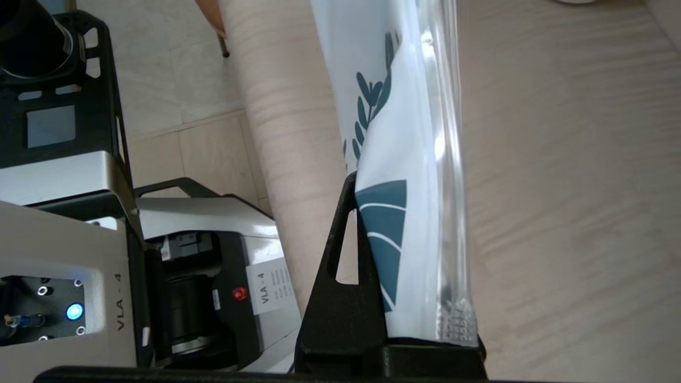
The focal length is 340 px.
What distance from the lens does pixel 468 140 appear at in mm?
265

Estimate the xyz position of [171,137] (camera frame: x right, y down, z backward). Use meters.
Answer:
(-0.630, -0.196, -1.218)

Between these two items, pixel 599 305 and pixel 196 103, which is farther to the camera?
pixel 196 103

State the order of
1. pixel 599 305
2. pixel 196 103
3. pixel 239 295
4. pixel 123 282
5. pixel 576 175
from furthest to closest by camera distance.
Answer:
pixel 196 103, pixel 239 295, pixel 123 282, pixel 576 175, pixel 599 305

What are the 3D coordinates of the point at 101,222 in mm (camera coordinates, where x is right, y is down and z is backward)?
(-294, 36, -405)

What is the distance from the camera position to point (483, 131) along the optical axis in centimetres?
26.8

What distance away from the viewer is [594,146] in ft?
0.870

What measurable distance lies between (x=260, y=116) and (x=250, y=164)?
93.2 cm

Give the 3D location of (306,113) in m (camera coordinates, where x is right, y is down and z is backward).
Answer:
(-0.031, -0.061, -0.268)

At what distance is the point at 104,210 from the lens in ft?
1.379

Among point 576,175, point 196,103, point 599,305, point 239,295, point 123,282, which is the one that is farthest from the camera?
point 196,103

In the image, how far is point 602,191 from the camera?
25.3cm

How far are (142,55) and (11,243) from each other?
1.373m

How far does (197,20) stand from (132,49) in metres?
0.287

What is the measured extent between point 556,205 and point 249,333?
665 millimetres

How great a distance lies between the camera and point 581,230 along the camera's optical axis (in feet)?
0.795

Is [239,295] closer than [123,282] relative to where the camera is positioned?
No

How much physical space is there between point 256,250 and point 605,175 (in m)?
0.679

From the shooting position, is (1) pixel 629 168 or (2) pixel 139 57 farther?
(2) pixel 139 57

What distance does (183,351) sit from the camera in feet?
2.254

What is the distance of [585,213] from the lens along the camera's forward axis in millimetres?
247

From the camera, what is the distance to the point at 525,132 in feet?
0.880

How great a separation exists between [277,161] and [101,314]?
25.4 cm
